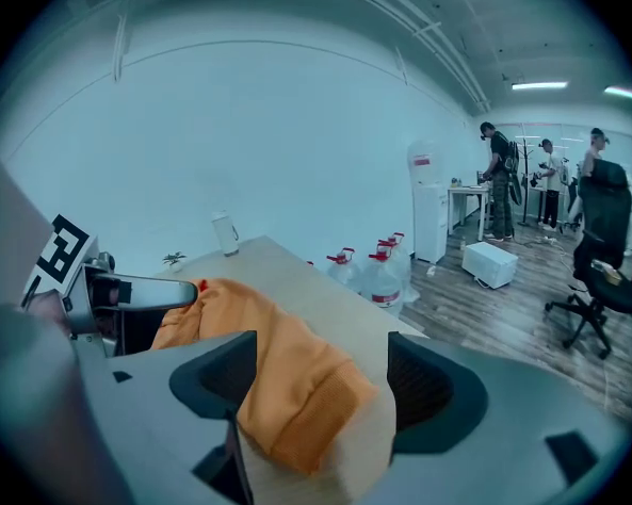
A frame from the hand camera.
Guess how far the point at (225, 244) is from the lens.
0.645 meters
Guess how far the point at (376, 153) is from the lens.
1.214 meters
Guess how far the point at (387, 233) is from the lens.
1.461 meters
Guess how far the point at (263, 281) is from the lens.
0.370 meters
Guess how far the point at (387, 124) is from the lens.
1.204 meters
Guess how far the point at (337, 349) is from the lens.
0.151 meters
